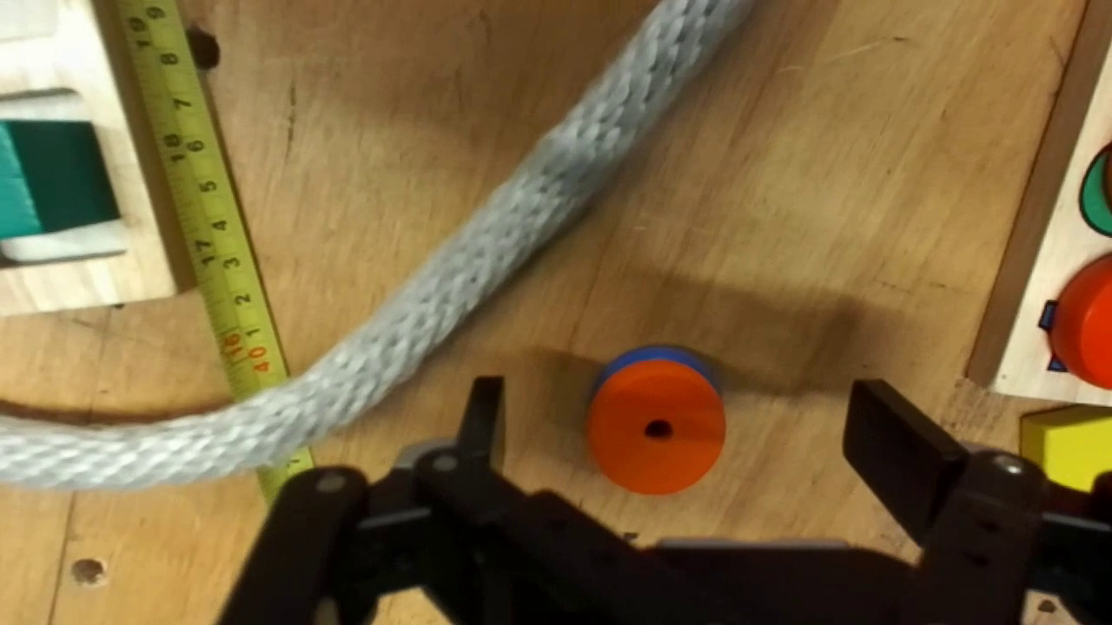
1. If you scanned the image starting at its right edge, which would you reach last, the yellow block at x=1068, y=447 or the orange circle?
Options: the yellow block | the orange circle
the orange circle
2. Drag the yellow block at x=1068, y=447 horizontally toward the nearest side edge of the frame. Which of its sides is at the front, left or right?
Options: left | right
right
